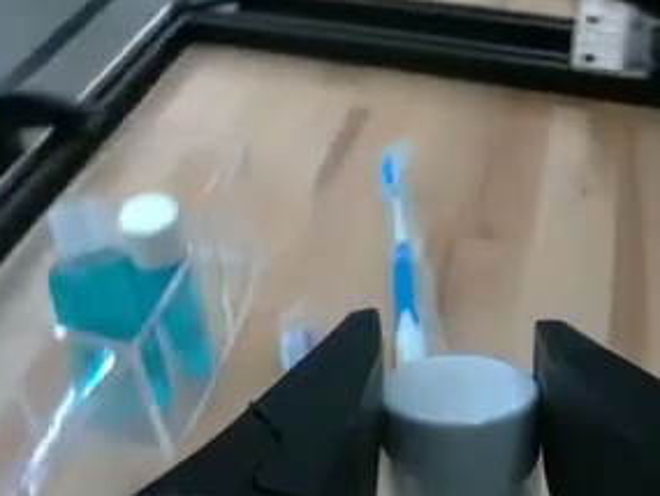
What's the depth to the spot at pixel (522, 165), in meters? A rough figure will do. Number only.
0.45

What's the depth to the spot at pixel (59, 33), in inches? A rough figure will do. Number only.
88

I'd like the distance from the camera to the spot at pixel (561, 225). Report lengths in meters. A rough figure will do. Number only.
0.41

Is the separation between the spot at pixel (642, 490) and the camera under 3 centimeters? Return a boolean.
False

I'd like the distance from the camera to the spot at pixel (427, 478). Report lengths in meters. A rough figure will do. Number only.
0.09

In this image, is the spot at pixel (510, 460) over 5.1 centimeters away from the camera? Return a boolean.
True

